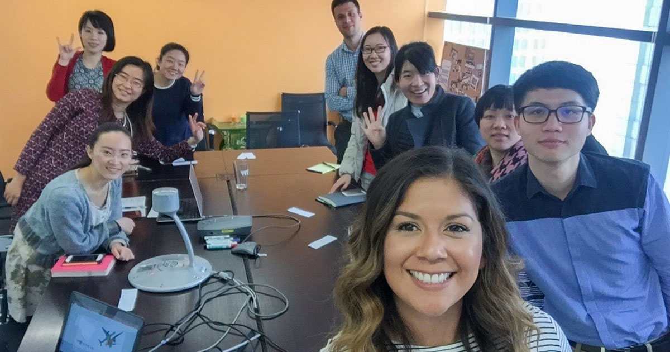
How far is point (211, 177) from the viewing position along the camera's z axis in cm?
316

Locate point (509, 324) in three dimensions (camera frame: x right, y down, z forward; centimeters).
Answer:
(38, 32, 114)

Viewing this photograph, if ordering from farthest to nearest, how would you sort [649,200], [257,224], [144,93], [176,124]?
1. [176,124]
2. [144,93]
3. [257,224]
4. [649,200]

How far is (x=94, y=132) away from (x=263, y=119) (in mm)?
2308

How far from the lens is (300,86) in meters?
5.62

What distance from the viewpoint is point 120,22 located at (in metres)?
5.00

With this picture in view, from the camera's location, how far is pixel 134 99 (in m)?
2.86

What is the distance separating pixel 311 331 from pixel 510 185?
2.47 feet

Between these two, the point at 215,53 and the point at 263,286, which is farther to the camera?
the point at 215,53

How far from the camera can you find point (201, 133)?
3.29 metres

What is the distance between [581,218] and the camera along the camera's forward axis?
5.05ft

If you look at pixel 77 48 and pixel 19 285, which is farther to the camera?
pixel 77 48

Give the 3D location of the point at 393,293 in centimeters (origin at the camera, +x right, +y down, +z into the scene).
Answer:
(13, 26, 119)

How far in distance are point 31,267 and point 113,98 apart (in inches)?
41.8

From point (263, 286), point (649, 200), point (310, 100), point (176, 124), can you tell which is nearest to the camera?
point (649, 200)

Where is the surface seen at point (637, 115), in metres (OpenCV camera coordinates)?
(1.62, -0.32, 2.82)

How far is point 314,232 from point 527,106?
3.68 feet

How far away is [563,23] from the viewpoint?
3326 millimetres

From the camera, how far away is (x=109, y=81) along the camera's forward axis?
279 cm

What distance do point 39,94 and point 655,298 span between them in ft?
17.2

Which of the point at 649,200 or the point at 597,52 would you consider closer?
the point at 649,200

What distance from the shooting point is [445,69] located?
4.68 metres

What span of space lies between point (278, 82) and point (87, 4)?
6.31 ft
